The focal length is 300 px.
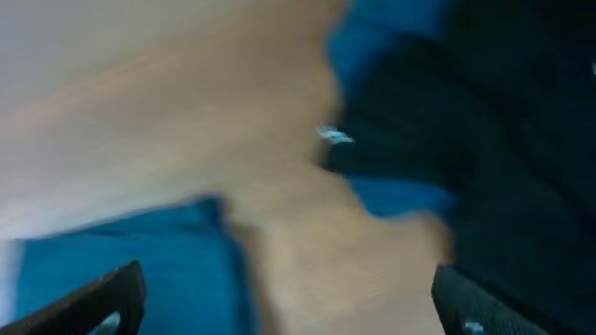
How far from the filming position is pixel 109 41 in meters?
0.380

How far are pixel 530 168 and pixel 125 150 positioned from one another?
0.415 m

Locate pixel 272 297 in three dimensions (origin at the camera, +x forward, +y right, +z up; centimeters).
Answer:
(28.0, -2.1, -12.2)

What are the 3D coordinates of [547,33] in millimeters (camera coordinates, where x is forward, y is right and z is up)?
(295, 248, 131)

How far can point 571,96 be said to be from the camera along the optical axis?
0.903 feet

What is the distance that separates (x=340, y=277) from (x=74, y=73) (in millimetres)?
424

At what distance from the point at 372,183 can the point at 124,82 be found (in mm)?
333

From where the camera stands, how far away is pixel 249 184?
318 millimetres

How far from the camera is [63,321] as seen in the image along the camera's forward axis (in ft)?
0.202

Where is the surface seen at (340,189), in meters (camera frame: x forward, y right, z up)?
(0.302, 0.045, -0.023)

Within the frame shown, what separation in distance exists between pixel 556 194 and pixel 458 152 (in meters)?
0.087

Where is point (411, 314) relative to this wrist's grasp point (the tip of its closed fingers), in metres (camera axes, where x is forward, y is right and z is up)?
(0.165, 0.101, -0.093)

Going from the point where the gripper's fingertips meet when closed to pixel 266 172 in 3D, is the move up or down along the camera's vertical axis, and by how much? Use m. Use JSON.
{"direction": "up", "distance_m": 0.028}

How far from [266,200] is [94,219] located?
7.69 inches

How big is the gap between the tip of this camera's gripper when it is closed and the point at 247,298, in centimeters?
21.3

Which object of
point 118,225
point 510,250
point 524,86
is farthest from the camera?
point 118,225

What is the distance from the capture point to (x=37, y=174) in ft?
1.183

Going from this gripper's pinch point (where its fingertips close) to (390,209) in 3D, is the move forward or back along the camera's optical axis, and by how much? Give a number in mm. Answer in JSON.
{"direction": "forward", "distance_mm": 194}

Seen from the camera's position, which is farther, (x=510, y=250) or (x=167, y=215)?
(x=167, y=215)

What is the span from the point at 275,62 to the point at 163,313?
0.294 m

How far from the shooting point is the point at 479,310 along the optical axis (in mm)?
74

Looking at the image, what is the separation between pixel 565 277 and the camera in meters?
0.244

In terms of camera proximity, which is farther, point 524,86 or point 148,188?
point 148,188

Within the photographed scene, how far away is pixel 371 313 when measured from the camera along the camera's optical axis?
0.867ft

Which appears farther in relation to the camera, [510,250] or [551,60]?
[551,60]

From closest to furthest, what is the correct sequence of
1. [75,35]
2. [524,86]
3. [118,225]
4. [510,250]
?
[510,250] → [524,86] → [118,225] → [75,35]

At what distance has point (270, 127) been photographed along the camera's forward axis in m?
0.335
